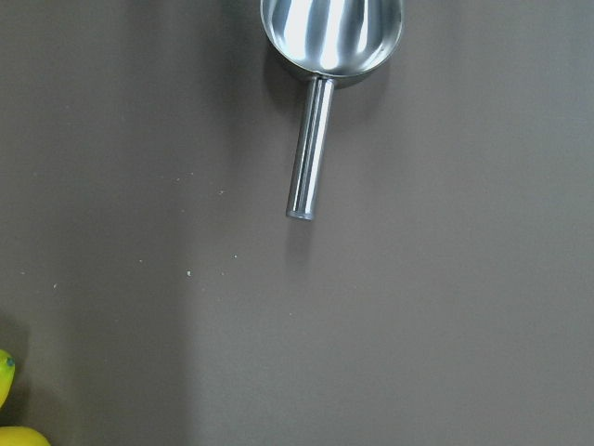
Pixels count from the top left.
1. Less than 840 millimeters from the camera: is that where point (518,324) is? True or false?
true
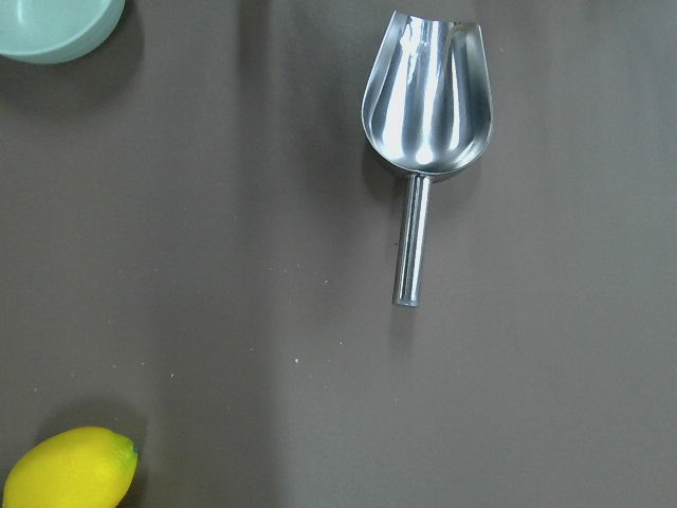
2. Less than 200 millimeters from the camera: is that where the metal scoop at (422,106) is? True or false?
false
